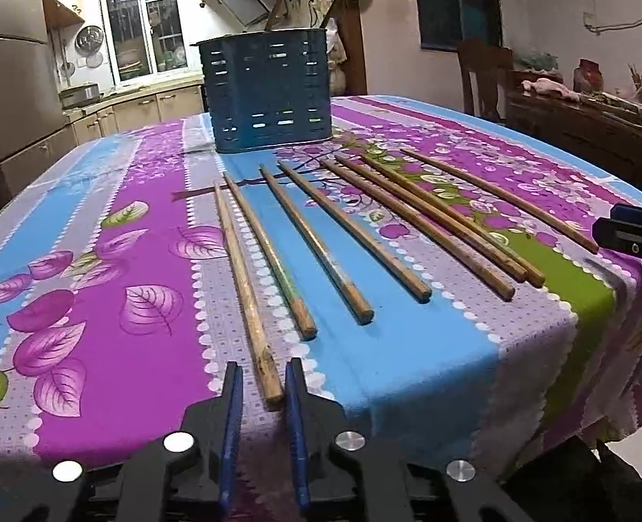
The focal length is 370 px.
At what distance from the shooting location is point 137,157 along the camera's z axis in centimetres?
46.1

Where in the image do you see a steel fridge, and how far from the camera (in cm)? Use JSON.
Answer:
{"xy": [7, 78], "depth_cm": 62.0}

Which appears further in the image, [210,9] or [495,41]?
[210,9]

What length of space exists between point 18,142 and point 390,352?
106.1 centimetres

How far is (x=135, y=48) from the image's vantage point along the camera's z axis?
110.41 inches

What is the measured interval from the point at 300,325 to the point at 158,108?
3.200 meters

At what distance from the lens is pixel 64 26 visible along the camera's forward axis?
7.224 feet

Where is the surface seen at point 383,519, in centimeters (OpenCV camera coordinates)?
(1.3, 4.4, 5.2)

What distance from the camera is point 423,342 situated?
0.485 ft

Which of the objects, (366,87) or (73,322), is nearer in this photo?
(73,322)

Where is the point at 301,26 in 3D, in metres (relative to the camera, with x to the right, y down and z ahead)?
(-0.066, -1.454, 1.945)

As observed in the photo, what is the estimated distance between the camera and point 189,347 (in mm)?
148

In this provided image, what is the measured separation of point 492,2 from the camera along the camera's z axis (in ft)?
5.860

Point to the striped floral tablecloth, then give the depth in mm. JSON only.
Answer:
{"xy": [84, 286], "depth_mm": 188}

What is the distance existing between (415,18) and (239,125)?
1.685 metres

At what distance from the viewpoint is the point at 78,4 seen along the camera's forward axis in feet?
6.978

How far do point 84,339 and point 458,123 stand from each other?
58.0 cm

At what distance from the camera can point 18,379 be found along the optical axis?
4.82 inches

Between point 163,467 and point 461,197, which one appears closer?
point 163,467

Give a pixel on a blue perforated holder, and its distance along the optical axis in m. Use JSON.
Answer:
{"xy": [270, 96], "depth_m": 0.390}
